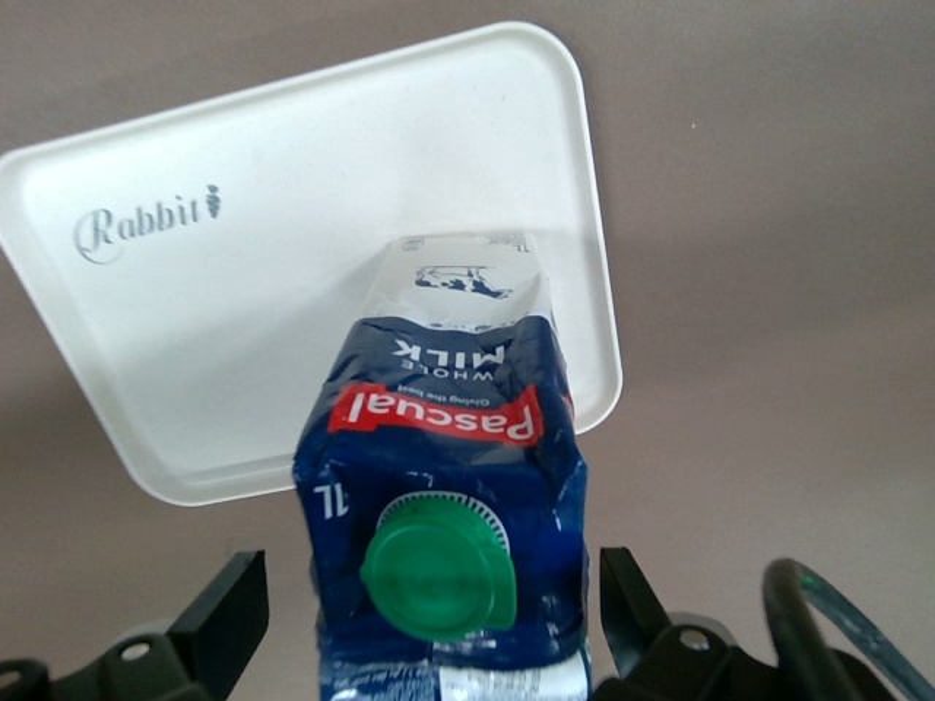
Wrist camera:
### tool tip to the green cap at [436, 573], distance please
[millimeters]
45 mm from the fingertips.

